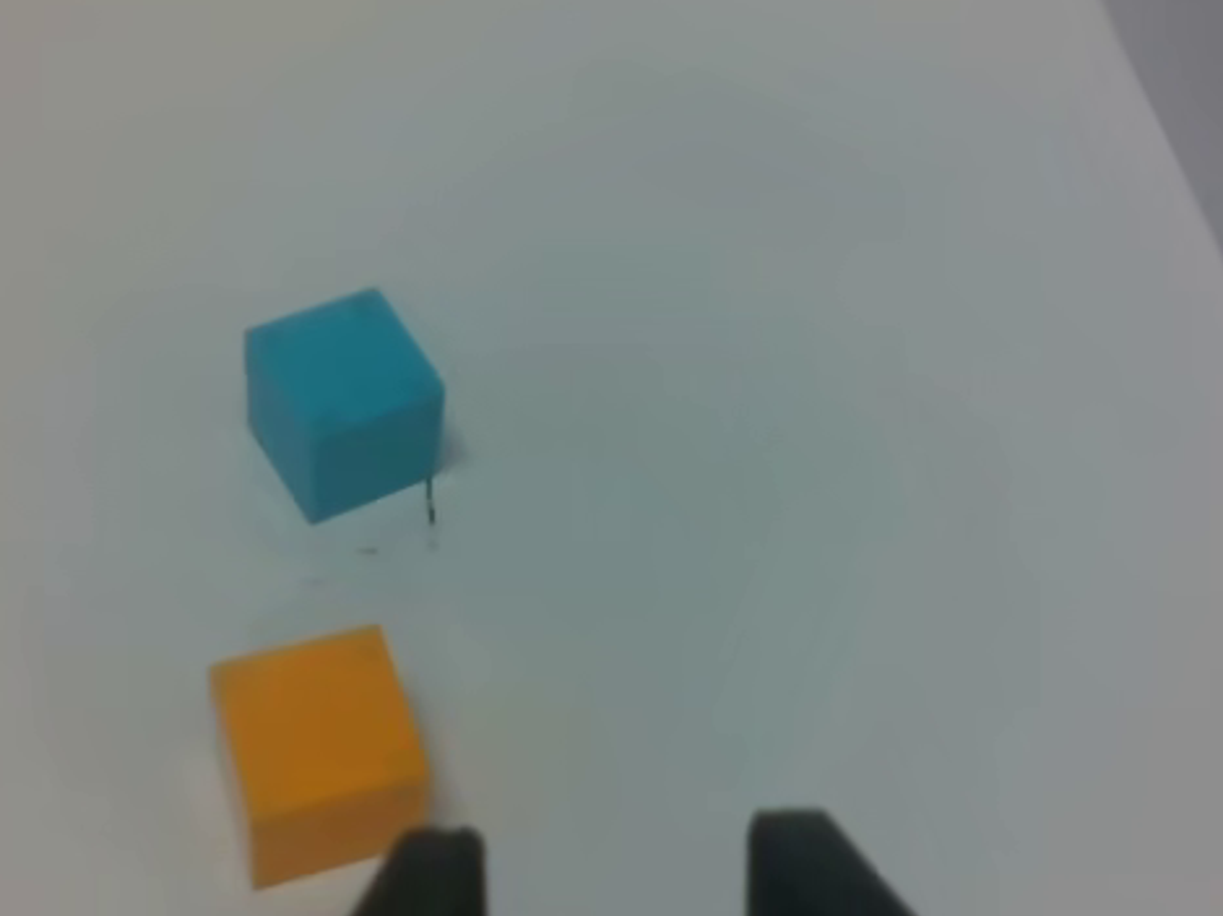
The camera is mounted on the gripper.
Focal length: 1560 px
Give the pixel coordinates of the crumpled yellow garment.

I can't find the crumpled yellow garment in this picture.

